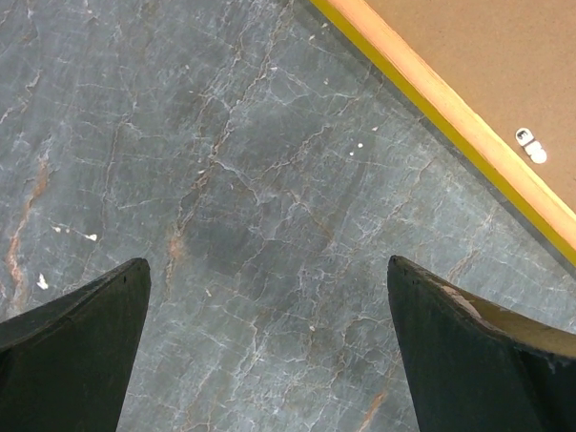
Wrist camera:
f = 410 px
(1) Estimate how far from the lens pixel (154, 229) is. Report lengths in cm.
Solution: 26.7cm
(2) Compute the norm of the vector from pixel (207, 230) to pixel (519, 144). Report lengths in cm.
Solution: 19.8cm
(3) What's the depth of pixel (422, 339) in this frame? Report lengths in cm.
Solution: 11.5cm
